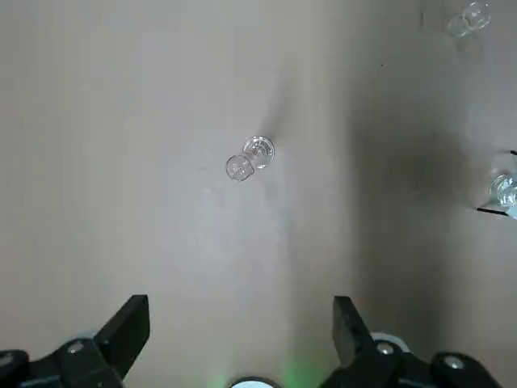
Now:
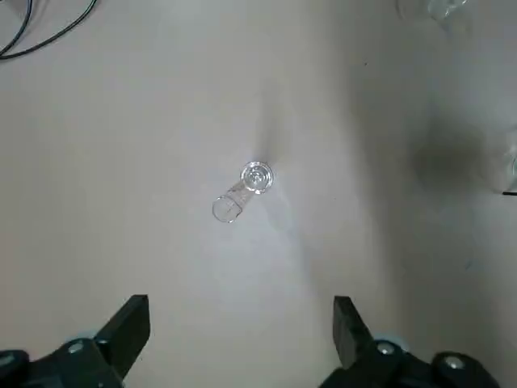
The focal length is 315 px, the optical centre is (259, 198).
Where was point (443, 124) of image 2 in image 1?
[440, 136]
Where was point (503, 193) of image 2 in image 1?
[477, 209]
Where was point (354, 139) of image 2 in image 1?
[357, 133]
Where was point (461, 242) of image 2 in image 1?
[432, 247]
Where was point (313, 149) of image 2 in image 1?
[318, 135]
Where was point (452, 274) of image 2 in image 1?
[418, 275]
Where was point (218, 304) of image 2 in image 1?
[195, 268]
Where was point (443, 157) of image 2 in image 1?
[433, 166]
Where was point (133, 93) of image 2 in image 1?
[152, 43]
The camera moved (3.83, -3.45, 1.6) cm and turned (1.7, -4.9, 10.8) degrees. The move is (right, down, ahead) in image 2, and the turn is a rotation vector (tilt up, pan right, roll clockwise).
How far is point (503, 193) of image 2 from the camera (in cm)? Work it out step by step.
Match in image 1: (477, 209)
Lens distortion: small
With the camera's turn undone = (477, 209) rotated by (-1.7, 4.9, -10.8) degrees = (518, 173)
Shift in y = 173 - 193 = -20 px
Pixels from centre = 173 - 198 = -25 px
Depth = (focal length * move down - pixels from centre * move ahead) / shift = (315 * (-3.45) - (-25) * 1.6) / (-20) = (-1086.75 - (-40)) / (-20) = -1046.75 / (-20) = 52.3 cm
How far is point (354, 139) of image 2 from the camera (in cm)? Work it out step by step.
Match in image 1: (357, 133)
Lens distortion: small
With the camera's turn undone = (357, 133) rotated by (-1.7, 4.9, -10.8) degrees = (373, 121)
Shift in x = 373 - 354 = 19 px
Pixels from centre = 373 - 259 = 114 px
Depth = (focal length * move right - pixels from centre * move ahead) / shift = (315 * 3.83 - 114 * 1.6) / 19 = (1206.45 - 182.4) / 19 = 1024.05 / 19 = 53.9 cm
